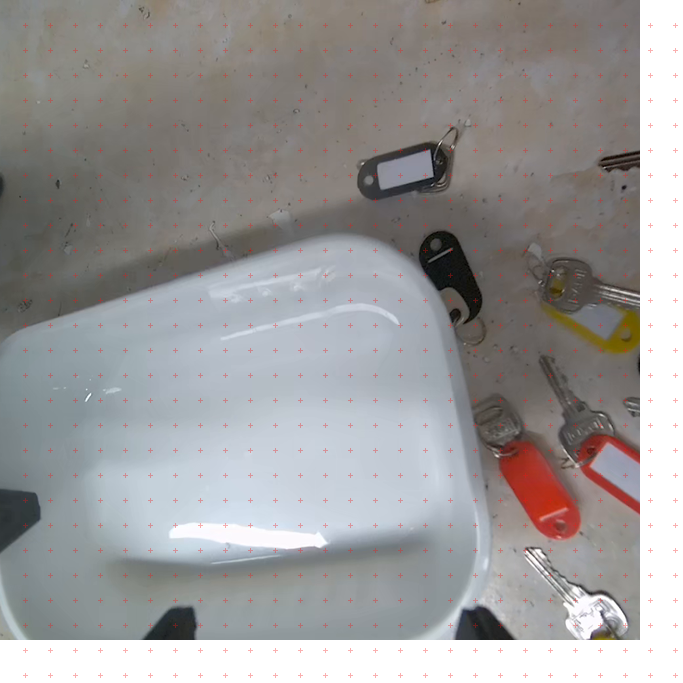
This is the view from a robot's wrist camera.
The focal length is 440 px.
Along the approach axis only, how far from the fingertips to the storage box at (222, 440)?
15.7 centimeters.
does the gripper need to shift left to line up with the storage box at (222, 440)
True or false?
True.
